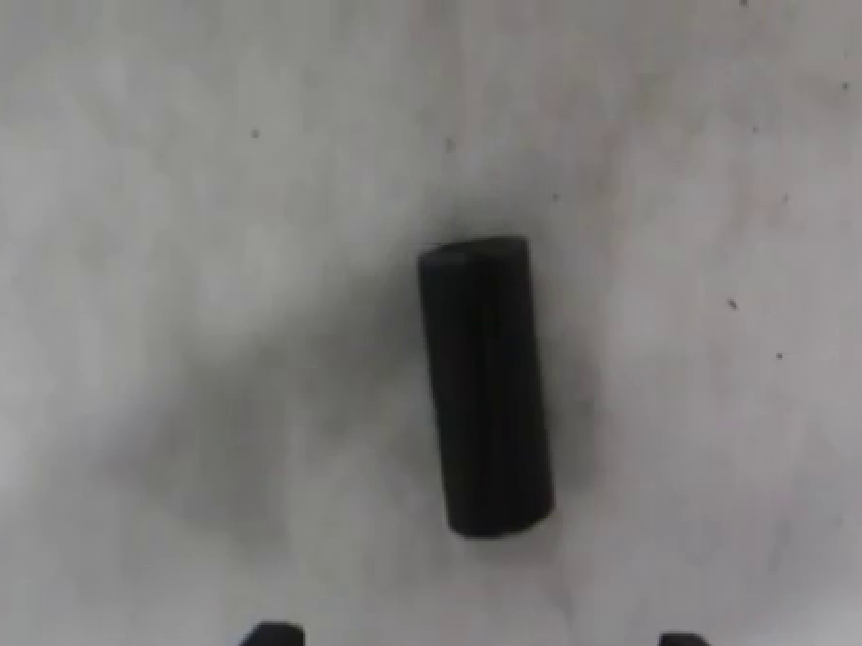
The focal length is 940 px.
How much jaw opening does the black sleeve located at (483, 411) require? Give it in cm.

It's about 1.5 centimeters across.

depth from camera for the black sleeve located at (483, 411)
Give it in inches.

It's roughly 5.1 inches from the lens.

